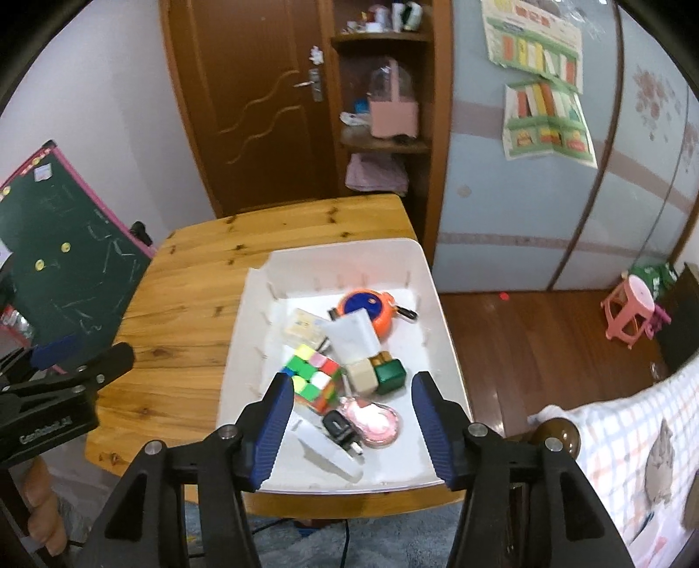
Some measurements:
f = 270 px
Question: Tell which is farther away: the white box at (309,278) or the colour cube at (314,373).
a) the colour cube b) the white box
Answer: b

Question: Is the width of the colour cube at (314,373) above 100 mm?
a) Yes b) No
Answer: b

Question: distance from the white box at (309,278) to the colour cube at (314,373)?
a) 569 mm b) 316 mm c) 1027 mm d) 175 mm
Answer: d

